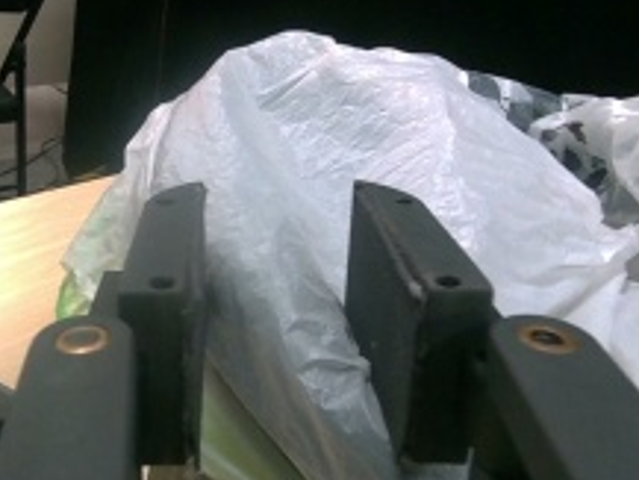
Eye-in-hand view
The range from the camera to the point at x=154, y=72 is 1656 mm.
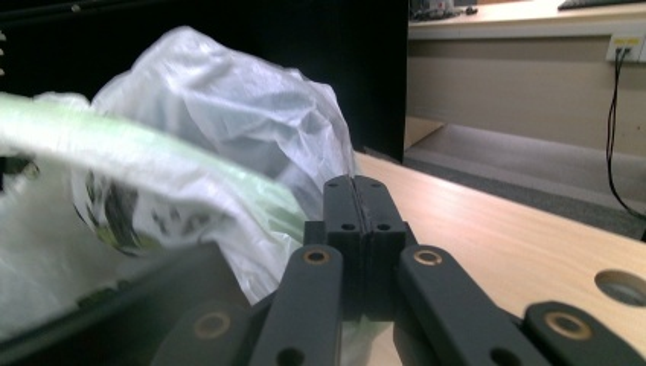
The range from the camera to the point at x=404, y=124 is 1583 mm.
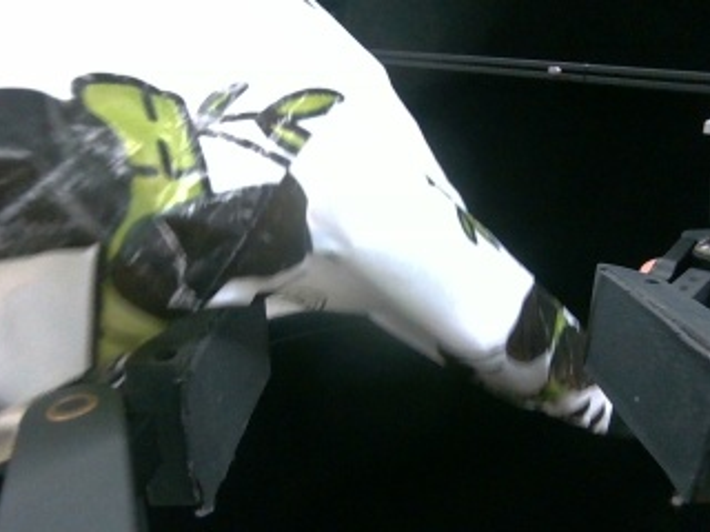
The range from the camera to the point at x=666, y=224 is 1044 mm.
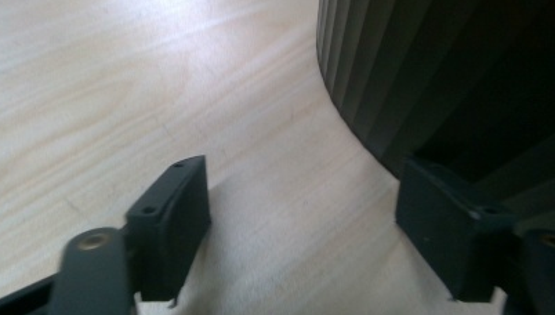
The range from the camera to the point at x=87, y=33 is 152 mm.
